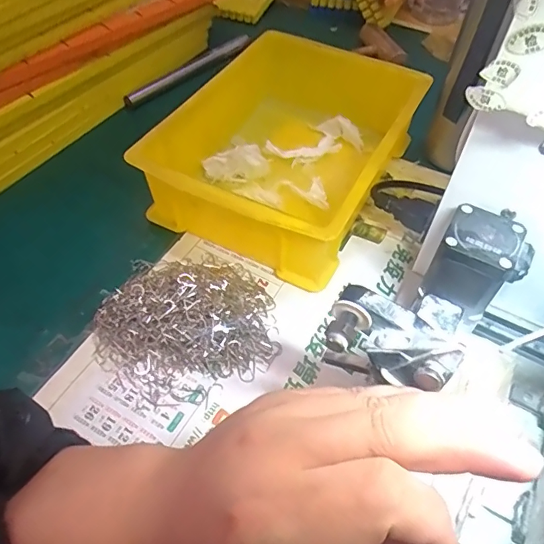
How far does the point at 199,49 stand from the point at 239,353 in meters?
0.425

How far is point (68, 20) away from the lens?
0.437m

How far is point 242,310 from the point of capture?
360mm

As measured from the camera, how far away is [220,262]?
400 millimetres

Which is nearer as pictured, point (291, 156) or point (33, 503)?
point (33, 503)

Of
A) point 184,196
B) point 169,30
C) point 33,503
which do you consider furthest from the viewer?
point 169,30

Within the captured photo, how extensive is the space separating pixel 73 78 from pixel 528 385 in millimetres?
467

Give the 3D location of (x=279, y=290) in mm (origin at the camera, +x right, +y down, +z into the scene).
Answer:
(6, 15, 388)

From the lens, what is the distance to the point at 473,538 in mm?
263

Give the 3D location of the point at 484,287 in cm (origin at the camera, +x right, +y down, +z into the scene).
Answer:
(12.5, 0.9, 28.1)

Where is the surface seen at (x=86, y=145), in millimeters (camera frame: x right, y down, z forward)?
(-190, -129, 490)

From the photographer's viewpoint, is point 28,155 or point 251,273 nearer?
point 251,273

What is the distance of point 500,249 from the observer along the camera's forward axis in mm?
274

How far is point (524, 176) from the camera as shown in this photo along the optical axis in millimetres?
278

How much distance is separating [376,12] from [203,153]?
341 millimetres

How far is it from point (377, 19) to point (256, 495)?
0.632 meters

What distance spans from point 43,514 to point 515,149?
29.9 centimetres

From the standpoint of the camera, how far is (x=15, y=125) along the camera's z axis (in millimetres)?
432

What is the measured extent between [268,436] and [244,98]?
1.265 ft

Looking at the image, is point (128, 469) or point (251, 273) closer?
point (128, 469)

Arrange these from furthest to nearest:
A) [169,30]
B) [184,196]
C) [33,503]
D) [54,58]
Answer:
[169,30], [54,58], [184,196], [33,503]

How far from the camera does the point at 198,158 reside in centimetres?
44.6

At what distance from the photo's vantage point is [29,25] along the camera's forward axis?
0.406m
